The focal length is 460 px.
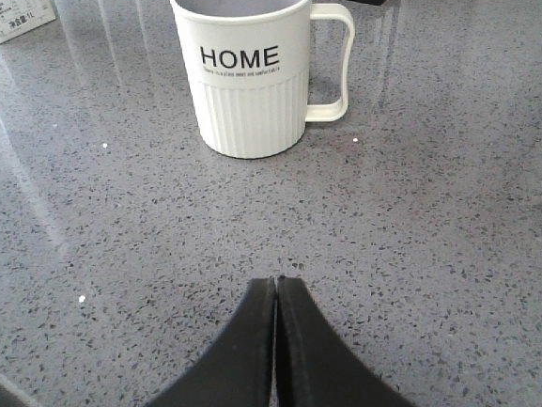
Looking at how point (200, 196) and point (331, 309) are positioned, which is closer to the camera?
point (331, 309)

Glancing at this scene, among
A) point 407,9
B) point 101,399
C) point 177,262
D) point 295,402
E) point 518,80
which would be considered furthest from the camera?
point 407,9

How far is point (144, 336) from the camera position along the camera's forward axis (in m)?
0.221

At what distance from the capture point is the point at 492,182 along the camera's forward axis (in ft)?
0.939

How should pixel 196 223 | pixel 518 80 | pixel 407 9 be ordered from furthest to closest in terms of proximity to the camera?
pixel 407 9, pixel 518 80, pixel 196 223

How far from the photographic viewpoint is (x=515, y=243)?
0.822 feet

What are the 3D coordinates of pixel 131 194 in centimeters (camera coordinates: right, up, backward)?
(-8.8, 0.6, -29.2)

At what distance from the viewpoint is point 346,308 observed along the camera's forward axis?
0.226 meters

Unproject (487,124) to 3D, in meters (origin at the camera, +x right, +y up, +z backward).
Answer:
(0.153, 0.056, -0.329)

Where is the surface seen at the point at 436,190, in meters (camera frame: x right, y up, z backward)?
(0.101, 0.008, -0.283)

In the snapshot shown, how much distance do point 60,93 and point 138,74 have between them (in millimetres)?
64

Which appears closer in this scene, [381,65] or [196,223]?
[196,223]

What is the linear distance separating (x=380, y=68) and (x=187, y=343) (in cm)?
28.4

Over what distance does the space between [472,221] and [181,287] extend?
0.543 ft

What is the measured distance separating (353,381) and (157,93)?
345 mm

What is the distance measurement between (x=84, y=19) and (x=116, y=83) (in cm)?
13.1

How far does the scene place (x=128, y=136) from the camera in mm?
337

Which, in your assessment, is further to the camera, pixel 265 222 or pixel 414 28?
pixel 414 28

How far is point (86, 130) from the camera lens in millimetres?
345

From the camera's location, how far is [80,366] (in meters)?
0.213

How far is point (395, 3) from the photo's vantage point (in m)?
0.488

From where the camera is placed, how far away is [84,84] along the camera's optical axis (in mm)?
390

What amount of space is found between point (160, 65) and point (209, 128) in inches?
5.31
